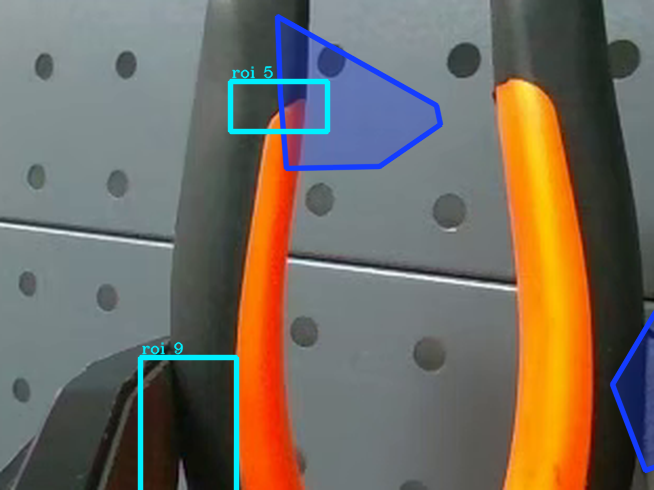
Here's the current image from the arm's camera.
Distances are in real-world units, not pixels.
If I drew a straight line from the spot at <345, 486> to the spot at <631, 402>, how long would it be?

Best guess: 8 centimetres.

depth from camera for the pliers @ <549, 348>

8 centimetres.

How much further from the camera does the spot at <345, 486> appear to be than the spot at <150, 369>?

Roughly 6 centimetres.

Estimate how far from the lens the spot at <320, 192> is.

The spot at <320, 192> sits about 15 centimetres away.

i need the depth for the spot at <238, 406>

8 centimetres from the camera.

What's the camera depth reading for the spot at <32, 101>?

The depth is 19 centimetres.

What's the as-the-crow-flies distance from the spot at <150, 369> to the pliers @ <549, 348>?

Around 4 centimetres, point to point.

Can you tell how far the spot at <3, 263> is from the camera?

Approximately 19 centimetres.

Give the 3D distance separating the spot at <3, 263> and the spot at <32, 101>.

That's roughly 4 centimetres.

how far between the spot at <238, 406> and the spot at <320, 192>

They're about 8 centimetres apart.

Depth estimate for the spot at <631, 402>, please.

It's about 9 centimetres away.

